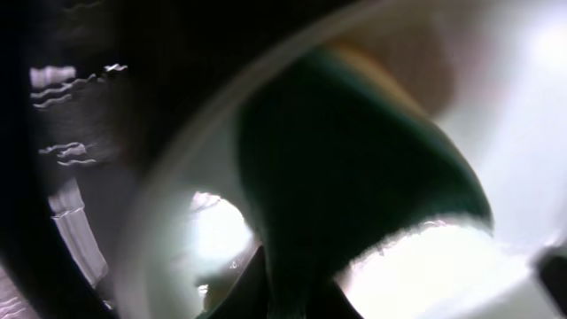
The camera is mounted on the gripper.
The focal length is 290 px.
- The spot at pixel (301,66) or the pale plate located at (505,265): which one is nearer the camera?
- The closer one is the spot at pixel (301,66).
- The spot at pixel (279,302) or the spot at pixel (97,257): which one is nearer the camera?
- The closer one is the spot at pixel (279,302).
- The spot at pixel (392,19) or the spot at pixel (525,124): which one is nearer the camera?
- The closer one is the spot at pixel (392,19).
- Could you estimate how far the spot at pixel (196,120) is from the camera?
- The camera is 3.5 inches from the spot at pixel (196,120).
